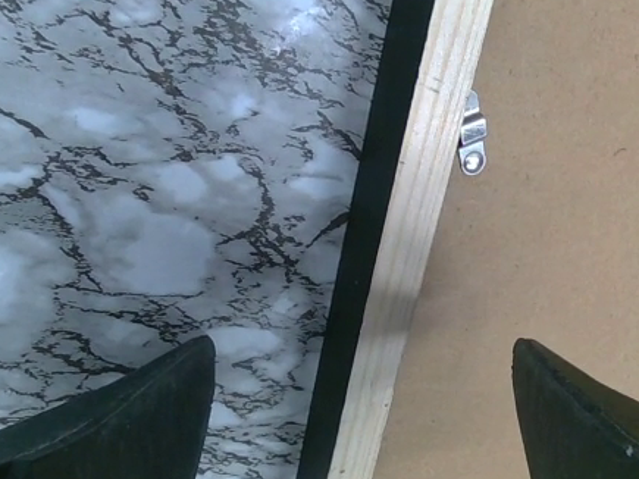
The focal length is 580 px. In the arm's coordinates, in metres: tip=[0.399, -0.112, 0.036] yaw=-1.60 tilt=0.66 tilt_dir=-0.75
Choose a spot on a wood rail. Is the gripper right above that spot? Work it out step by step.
Wood rail: at (435, 110)
Going straight down, the gripper lands at: (360, 350)
Gap right in the picture: about 0.018 m
Gap up in the picture: about 0.060 m
Picture right, in the arm's axes = (cos(yaw), sin(yaw)) = (cos(-1.60), sin(-1.60)) = (-0.029, -1.000)
Picture up, in the arm's axes = (-sin(yaw), cos(yaw)) = (1.000, -0.029)
Move = gap right * picture right + gap up * picture up = 0.018 * (-0.029, -1.000) + 0.060 * (1.000, -0.029) = (0.059, -0.020) m
Goal = tip + move = (0.399, -0.112) + (0.059, -0.020) = (0.458, -0.132) m
Distance to move = sqrt(0.059^2 + (-0.020)^2) = 0.062 m
Lined up (within 0.02 m)? 0.062 >= 0.02, so no
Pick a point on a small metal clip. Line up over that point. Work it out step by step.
Small metal clip: at (472, 150)
Going straight down, the gripper lands at: (360, 350)
Gap right in the picture: about 0.038 m
Gap up in the picture: about 0.047 m
Picture right, in the arm's axes = (cos(yaw), sin(yaw)) = (cos(-1.60), sin(-1.60)) = (-0.029, -1.000)
Picture up, in the arm's axes = (-sin(yaw), cos(yaw)) = (1.000, -0.029)
Move = gap right * picture right + gap up * picture up = 0.038 * (-0.029, -1.000) + 0.047 * (1.000, -0.029) = (0.046, -0.039) m
Goal = tip + move = (0.399, -0.112) + (0.046, -0.039) = (0.445, -0.151) m
Distance to move = sqrt(0.046^2 + (-0.039)^2) = 0.060 m
Already lined up (within 0.02 m)? 0.060 >= 0.02, so no
